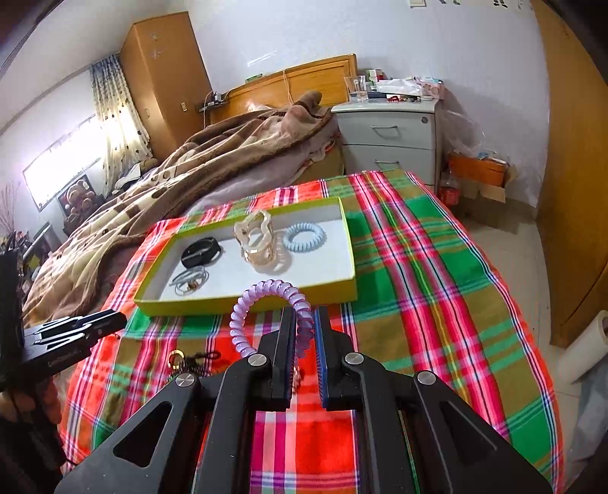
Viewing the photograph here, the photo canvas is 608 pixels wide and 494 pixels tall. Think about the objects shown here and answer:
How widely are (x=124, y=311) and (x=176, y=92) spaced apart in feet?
6.914

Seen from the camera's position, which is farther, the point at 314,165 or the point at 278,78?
the point at 278,78

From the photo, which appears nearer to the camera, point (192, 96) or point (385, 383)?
point (385, 383)

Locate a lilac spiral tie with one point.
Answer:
(262,300)

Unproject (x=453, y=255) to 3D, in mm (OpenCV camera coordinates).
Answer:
(169, 1, 221)

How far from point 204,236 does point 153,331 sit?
0.171m

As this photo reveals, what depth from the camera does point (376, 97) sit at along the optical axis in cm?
78.9

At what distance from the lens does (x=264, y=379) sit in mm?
69

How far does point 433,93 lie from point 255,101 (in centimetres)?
123.9

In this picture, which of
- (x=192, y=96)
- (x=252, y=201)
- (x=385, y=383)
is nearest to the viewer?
(x=385, y=383)

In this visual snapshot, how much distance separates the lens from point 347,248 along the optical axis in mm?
272

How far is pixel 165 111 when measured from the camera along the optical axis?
4.861ft

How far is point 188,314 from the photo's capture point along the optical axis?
24.5 cm

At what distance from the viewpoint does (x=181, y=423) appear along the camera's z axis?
0.044 m

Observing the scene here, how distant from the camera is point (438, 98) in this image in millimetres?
722

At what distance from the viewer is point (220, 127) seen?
4.182 feet

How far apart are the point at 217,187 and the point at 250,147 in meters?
0.210

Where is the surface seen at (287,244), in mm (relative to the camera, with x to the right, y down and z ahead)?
(-19, -13, 294)
